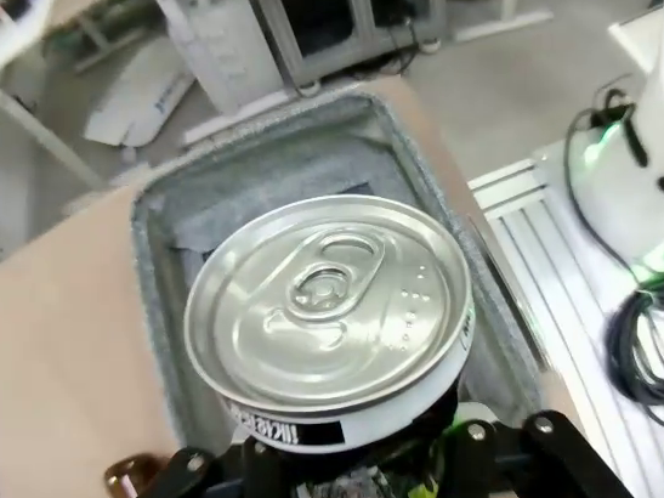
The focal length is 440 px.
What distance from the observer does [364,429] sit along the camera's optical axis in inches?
3.41

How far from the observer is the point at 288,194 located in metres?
0.38

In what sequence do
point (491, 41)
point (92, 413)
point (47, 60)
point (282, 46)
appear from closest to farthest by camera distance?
1. point (92, 413)
2. point (282, 46)
3. point (491, 41)
4. point (47, 60)

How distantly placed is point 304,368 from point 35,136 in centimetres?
150.9

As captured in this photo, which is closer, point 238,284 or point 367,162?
point 238,284

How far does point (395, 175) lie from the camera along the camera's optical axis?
1.209ft

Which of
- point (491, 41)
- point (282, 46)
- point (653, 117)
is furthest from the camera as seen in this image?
point (491, 41)

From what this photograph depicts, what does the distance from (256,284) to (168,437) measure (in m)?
0.30

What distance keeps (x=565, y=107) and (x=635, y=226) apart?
1.21 meters

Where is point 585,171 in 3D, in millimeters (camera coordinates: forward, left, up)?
(468, -308, 97)

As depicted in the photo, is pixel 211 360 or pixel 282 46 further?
pixel 282 46

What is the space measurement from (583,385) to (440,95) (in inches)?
50.25

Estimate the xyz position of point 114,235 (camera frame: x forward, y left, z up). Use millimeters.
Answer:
(429, 231, 17)

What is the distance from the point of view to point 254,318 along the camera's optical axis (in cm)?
10.4

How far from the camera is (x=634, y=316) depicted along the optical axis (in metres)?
0.40

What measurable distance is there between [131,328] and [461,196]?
32.6 centimetres

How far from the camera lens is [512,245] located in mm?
486

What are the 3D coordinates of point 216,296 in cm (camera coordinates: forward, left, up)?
(11.1, 3.0, -1.2)

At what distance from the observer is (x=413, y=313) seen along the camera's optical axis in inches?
3.82

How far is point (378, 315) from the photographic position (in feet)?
0.32

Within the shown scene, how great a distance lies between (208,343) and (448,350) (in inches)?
2.19

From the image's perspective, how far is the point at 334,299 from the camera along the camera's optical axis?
10.3 centimetres

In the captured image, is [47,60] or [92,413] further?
[47,60]
